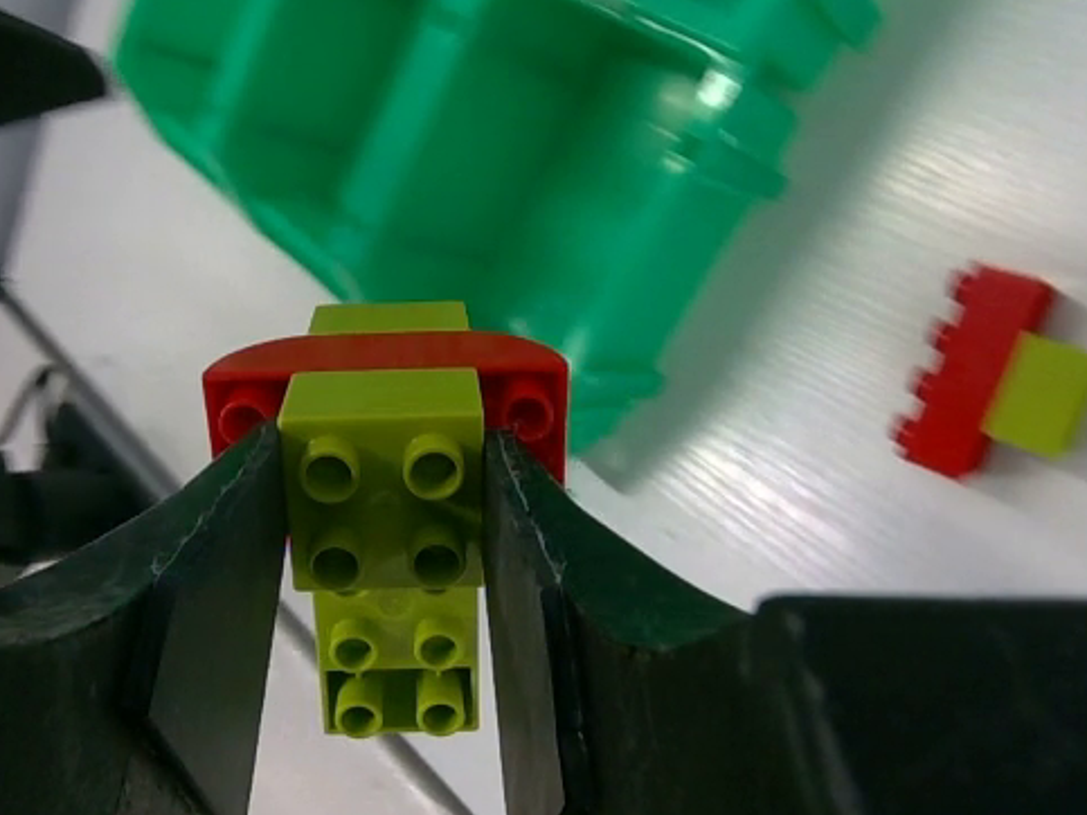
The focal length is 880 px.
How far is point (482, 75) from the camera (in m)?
0.35
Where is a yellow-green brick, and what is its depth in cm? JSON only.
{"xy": [372, 318], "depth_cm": 17.9}
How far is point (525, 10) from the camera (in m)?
0.34
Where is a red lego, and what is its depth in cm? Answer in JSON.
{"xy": [1002, 302], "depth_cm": 25.5}
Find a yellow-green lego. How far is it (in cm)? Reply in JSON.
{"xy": [1043, 401], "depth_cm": 24.9}
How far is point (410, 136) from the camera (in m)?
0.35
